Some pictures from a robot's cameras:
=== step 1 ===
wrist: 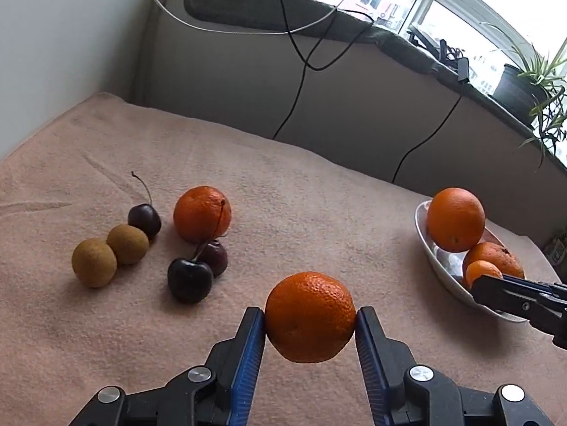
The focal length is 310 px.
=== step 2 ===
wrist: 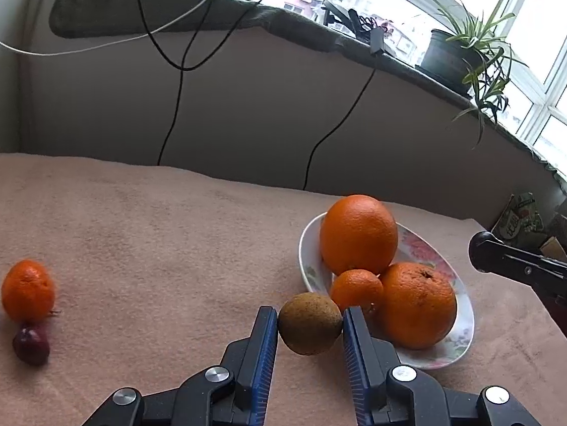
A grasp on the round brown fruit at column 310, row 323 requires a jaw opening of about 0.027 meters.
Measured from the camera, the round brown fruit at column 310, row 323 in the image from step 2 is 0.119 meters away.
